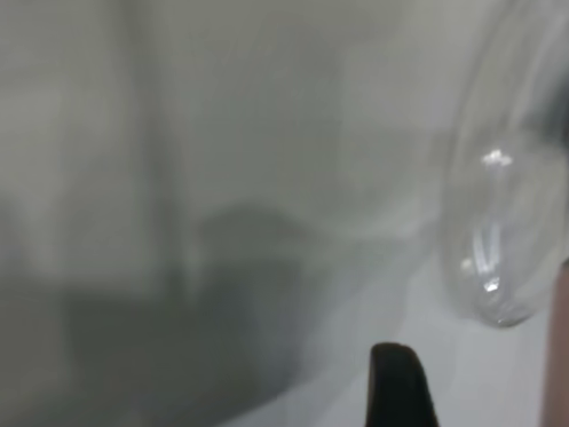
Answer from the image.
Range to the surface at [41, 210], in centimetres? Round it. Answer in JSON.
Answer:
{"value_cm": 9}
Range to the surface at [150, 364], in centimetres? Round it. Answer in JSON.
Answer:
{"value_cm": 11}
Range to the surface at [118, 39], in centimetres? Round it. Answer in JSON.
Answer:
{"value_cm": 9}
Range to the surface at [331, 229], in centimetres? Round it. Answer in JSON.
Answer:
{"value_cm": 14}
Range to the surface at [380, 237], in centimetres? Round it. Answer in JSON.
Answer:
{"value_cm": 15}
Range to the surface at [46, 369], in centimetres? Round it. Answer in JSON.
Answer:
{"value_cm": 9}
